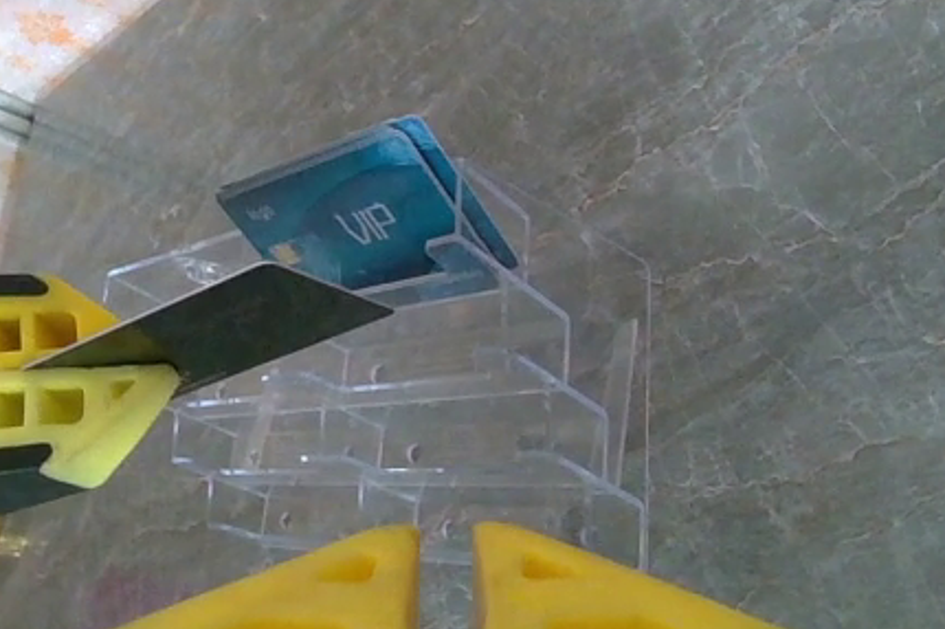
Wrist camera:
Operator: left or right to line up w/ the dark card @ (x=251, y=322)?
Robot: left
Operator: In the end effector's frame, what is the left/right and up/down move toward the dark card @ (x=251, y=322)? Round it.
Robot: 5 centimeters to the left and 4 centimeters down
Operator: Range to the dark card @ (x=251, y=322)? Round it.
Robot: 21 centimeters
